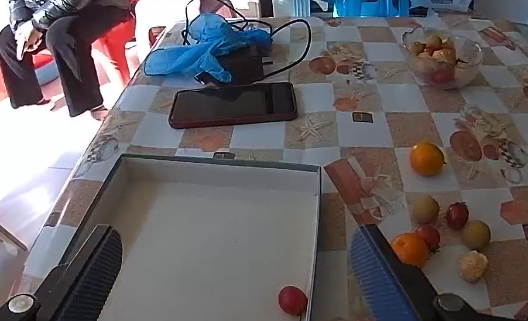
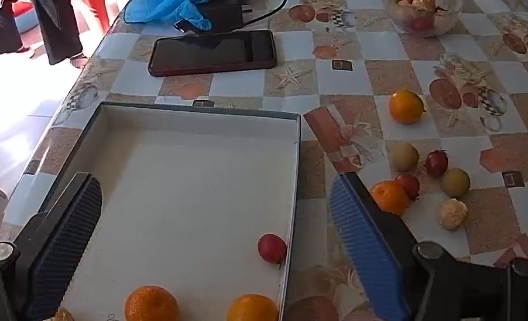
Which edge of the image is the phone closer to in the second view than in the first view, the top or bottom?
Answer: top
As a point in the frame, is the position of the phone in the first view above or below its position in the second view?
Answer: below
